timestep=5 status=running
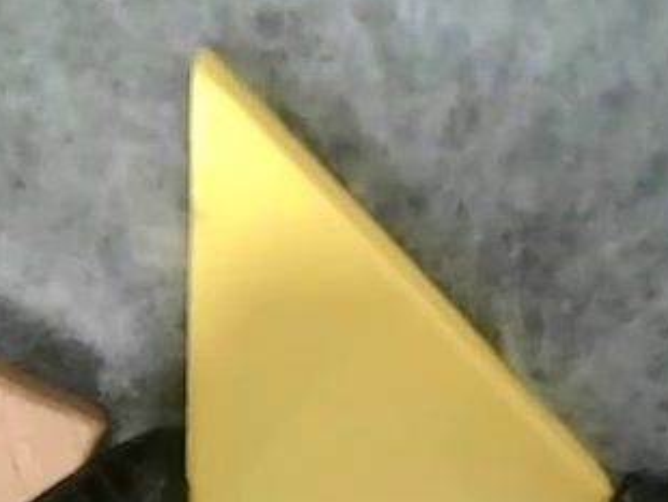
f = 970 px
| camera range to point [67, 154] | 3.8 inches |
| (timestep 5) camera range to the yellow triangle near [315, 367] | 4.0 inches |
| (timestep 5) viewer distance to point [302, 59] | 3.6 inches |
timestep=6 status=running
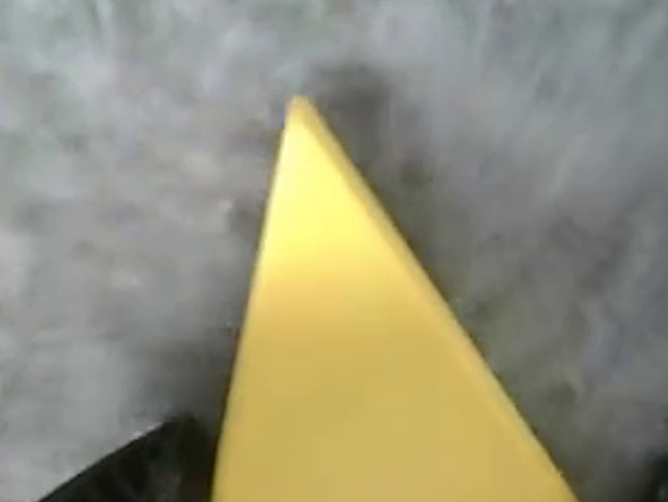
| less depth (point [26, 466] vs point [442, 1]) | point [442, 1] |
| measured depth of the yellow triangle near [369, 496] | 4.3 inches |
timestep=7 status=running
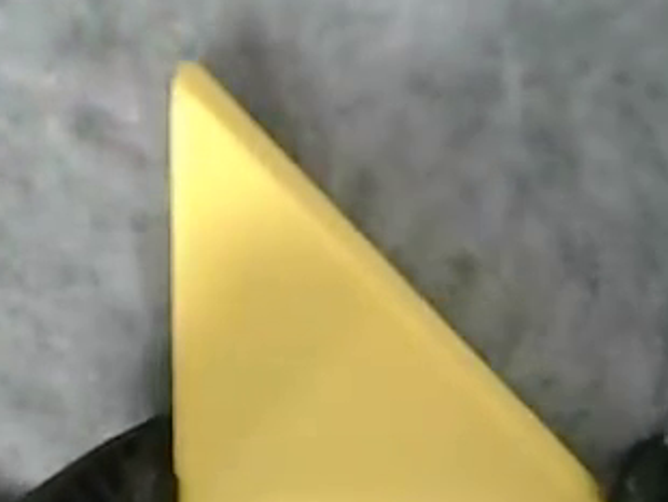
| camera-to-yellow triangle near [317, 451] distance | 4.2 inches |
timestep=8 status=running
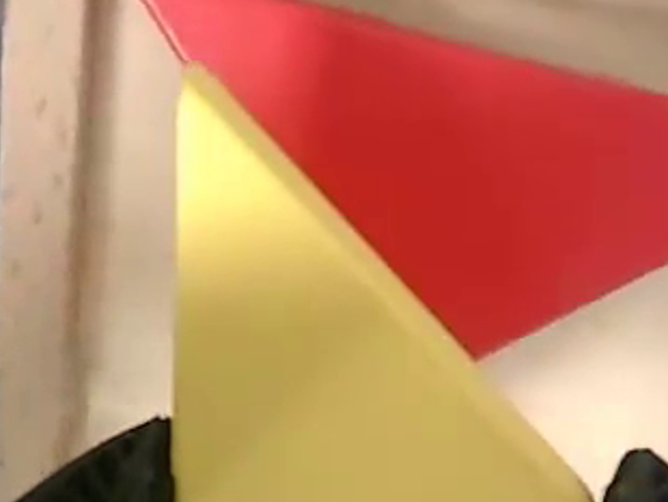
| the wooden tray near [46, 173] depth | 5.5 inches |
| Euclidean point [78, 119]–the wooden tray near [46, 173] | 0.4 inches |
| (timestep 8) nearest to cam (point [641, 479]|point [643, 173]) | point [641, 479] |
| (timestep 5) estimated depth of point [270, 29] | 3.6 inches |
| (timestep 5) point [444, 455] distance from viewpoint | 4.2 inches |
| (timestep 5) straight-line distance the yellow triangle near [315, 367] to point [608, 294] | 1.2 inches |
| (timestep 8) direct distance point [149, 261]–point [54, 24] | 1.4 inches |
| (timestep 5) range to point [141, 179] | 3.8 inches |
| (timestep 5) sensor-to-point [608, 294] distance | 4.0 inches |
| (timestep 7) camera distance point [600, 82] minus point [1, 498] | -1.0 inches |
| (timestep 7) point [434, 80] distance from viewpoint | 3.6 inches |
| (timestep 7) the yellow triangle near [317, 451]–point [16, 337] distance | 1.4 inches |
